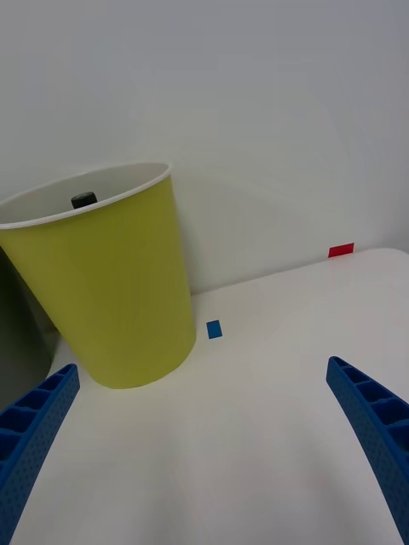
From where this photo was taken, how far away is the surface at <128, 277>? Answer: Roughly 33 cm.
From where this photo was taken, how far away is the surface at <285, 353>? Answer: Roughly 40 cm.
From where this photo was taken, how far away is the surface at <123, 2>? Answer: Roughly 37 cm.
